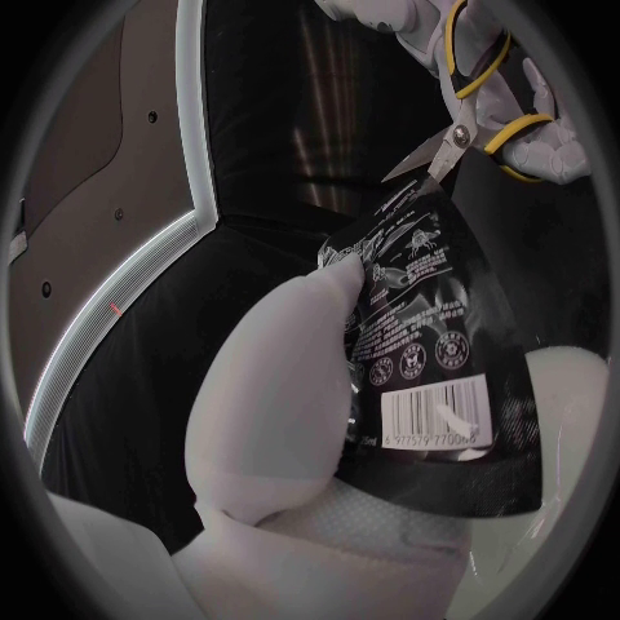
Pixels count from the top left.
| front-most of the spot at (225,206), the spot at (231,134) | spot at (231,134) |
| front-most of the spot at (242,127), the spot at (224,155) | spot at (242,127) |
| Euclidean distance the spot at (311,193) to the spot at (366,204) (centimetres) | 33.8 |
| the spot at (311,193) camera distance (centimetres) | 101.1 |
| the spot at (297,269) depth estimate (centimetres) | 103.4 |
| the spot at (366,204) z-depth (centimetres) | 91.8 |
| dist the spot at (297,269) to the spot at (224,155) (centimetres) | 92.2 |
